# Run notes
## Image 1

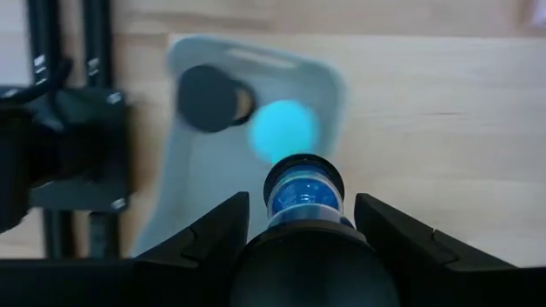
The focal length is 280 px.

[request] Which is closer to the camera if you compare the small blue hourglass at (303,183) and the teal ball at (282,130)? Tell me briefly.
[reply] I'd say the small blue hourglass.
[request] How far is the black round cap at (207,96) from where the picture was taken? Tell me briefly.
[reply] It's about 19.1 cm away.
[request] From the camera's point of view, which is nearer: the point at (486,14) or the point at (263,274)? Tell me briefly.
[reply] The point at (263,274) is closest.
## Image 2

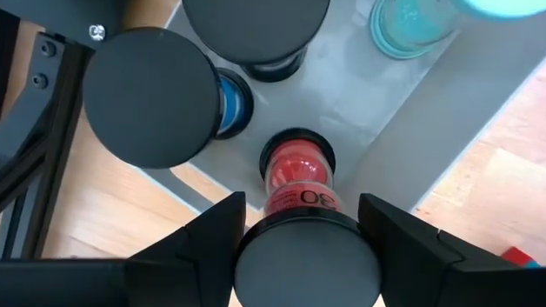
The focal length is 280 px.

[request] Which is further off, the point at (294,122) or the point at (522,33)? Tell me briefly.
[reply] The point at (294,122) is further.
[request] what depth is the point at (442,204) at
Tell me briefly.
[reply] It's about 19.7 cm away.
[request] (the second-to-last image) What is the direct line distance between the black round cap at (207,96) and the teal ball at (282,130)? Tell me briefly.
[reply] About 5.6 cm, straight-line.
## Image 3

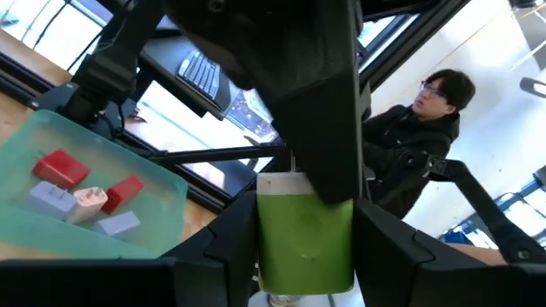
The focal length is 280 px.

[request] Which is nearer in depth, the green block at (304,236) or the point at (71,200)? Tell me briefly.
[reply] The green block at (304,236) is nearer.
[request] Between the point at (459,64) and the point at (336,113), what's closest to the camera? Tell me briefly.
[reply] I'd say the point at (336,113).
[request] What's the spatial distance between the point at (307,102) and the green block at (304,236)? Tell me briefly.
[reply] Approximately 4.2 cm.
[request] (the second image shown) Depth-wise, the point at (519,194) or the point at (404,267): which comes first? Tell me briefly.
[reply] Pretty sure it's the point at (404,267).
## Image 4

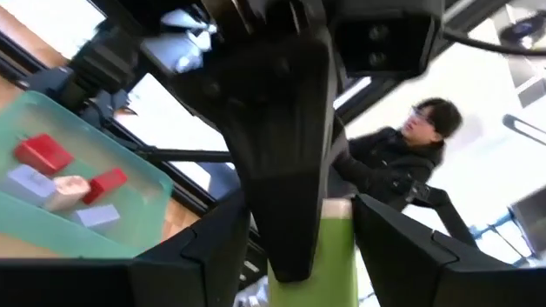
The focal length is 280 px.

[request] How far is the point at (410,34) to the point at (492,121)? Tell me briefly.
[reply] roughly 343.6 cm
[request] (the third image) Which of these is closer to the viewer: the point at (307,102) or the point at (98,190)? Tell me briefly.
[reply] The point at (307,102), by the look of it.
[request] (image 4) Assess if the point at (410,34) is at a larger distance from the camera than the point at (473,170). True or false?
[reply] false
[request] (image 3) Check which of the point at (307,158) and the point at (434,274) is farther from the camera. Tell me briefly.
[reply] It would be the point at (307,158).
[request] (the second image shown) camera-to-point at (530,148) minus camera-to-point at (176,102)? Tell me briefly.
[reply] Roughly 9.3 cm.
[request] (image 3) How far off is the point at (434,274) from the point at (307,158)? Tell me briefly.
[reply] 4.5 cm
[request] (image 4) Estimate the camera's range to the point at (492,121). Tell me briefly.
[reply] The depth is 279.9 cm.
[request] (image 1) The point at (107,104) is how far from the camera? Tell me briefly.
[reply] Depth: 27.6 cm.
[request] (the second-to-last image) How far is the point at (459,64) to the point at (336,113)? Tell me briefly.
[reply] Close to 325.5 cm.
